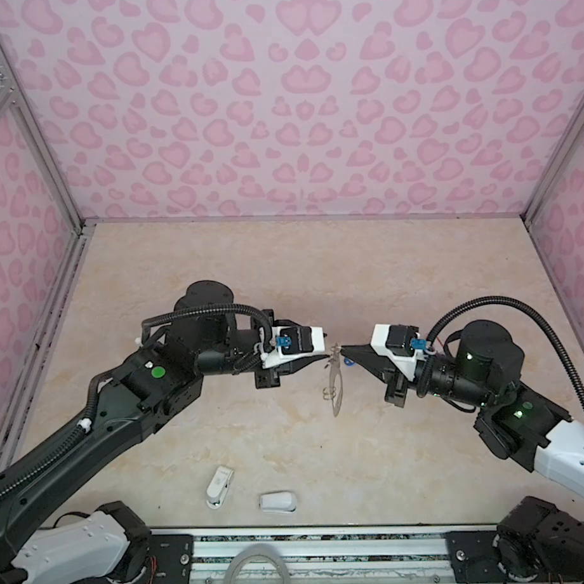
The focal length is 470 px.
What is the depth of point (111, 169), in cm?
114.2
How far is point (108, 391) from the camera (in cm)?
51.5
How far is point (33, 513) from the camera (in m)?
0.431
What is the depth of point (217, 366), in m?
0.596
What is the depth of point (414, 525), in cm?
79.0
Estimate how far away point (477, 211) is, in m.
1.253
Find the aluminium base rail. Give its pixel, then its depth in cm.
(463, 570), 73.7 cm
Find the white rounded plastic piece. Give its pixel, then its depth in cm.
(273, 502), 78.5 cm
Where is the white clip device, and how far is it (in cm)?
(216, 491), 78.3 cm
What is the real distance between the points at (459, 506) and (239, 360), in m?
0.510
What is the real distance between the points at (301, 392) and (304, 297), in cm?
22.4
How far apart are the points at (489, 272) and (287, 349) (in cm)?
75.5
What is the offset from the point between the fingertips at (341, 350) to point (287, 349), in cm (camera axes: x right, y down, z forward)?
-8.1, -2.8, -14.1
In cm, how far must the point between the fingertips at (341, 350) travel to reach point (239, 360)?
16.9
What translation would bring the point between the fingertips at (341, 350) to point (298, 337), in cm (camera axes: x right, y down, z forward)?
-7.0, -4.3, -15.0
